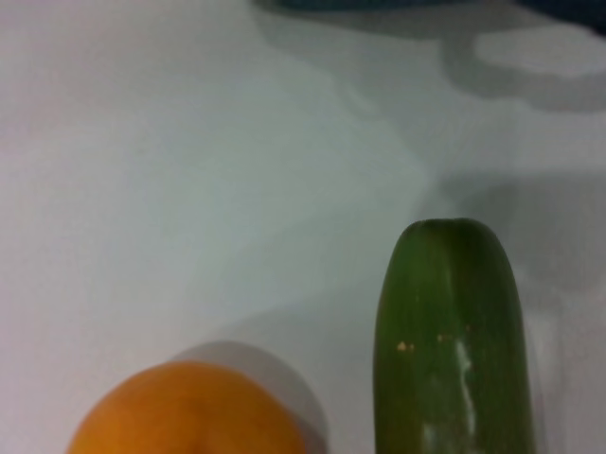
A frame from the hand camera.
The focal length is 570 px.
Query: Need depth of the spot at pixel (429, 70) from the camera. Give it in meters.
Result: About 0.232 meters.
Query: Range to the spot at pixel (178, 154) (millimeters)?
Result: About 234 millimeters.
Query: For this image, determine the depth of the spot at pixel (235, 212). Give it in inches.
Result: About 9.0 inches.
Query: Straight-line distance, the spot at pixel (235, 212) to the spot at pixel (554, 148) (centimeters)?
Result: About 12.7 centimeters.
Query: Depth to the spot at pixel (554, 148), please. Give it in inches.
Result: About 8.8 inches.
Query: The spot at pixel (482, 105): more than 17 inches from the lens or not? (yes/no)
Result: No.
